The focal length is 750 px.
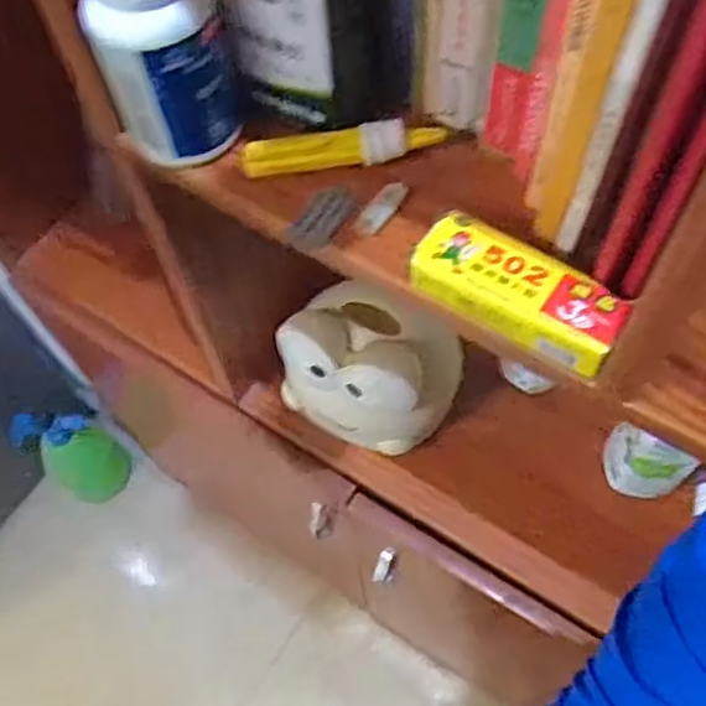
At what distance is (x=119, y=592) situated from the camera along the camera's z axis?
1.416 meters

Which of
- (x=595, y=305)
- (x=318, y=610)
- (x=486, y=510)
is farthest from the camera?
(x=318, y=610)

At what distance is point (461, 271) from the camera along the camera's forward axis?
35.1 centimetres

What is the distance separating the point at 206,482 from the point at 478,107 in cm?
112.9

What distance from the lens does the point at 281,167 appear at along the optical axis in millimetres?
407

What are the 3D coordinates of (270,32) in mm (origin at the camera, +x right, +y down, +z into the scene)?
(-41, -161, 377)

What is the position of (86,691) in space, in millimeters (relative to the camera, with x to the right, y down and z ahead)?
(-485, 615, 1358)

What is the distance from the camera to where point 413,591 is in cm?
121.9

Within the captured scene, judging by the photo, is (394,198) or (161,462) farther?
(161,462)

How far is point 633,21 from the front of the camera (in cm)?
25.9

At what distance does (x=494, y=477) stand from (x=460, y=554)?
88 millimetres

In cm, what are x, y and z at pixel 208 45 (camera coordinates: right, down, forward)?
(-7.0, -15.0, 36.4)

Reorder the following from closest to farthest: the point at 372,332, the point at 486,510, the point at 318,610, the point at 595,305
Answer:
the point at 595,305 → the point at 372,332 → the point at 486,510 → the point at 318,610

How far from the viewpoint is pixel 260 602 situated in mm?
1378

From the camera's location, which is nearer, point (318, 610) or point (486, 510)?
point (486, 510)

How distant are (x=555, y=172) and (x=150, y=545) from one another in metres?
1.276

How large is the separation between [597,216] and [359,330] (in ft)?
1.098

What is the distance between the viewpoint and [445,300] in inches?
14.25

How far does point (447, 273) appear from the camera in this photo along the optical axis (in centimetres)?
35.3

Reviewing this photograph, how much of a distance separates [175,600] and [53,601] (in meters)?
0.235

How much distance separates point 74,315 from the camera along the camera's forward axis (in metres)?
0.859

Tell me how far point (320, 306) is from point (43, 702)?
3.546 ft
